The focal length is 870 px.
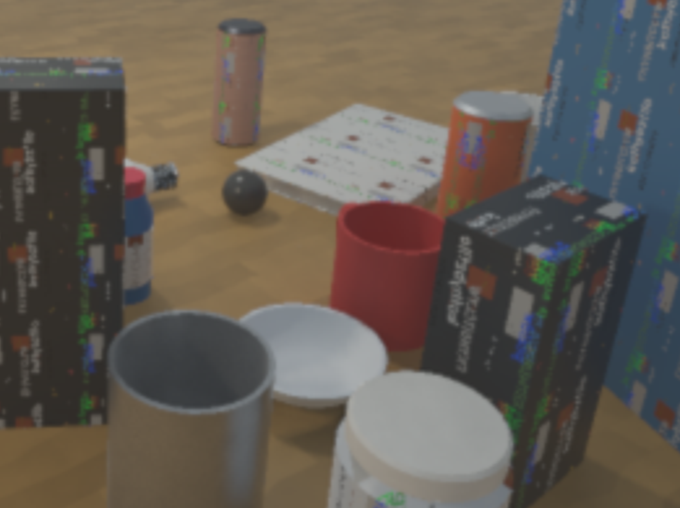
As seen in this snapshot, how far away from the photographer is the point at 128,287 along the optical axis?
651 millimetres

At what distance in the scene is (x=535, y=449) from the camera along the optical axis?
20.24 inches

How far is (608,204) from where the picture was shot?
1.666 ft

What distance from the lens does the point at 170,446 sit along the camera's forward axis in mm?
414

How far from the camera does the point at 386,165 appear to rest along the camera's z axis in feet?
2.974

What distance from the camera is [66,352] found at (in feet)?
1.671

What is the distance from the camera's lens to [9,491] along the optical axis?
0.485 m

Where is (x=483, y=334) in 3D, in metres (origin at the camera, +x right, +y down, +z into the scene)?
(0.070, 0.039, 0.482)

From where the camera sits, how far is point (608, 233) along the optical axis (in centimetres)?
47.7

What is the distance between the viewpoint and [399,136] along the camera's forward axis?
980mm

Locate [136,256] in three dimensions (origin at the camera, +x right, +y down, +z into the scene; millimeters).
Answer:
(-152, 3, 641)
